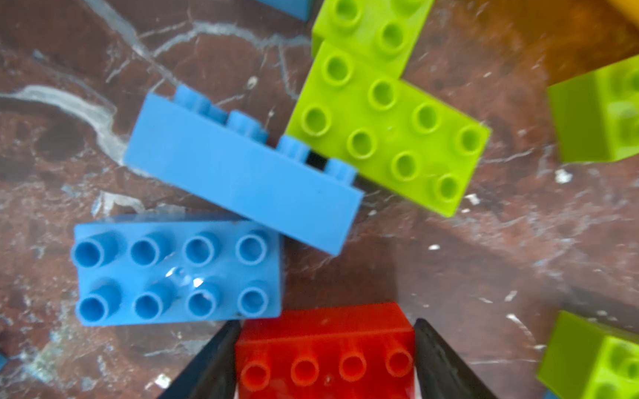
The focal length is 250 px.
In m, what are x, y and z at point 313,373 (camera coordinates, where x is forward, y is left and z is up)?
(0.082, 0.002, -0.052)

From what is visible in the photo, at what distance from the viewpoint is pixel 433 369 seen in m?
0.07

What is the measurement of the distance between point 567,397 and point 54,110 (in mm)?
228

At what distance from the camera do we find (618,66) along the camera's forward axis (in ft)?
0.28

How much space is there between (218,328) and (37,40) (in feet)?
0.40

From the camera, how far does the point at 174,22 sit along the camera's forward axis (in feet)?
0.31

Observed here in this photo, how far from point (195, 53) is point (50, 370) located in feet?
0.43

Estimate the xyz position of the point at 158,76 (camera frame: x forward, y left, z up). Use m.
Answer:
(0.095, 0.061, 0.044)

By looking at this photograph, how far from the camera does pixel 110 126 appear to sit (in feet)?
0.32

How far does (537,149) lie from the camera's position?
0.346 ft

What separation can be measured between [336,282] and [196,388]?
5.7 centimetres

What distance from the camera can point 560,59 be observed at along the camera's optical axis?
4.01 inches

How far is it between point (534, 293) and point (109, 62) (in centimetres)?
19.7

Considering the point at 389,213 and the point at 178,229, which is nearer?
the point at 178,229

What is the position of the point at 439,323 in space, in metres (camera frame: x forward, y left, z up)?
(0.111, -0.053, -0.051)

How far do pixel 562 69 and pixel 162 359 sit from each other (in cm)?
20.2

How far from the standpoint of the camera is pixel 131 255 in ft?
0.26

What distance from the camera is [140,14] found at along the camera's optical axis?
0.09 m

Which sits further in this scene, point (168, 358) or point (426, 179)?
point (168, 358)

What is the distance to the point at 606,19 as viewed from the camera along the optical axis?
3.98 inches
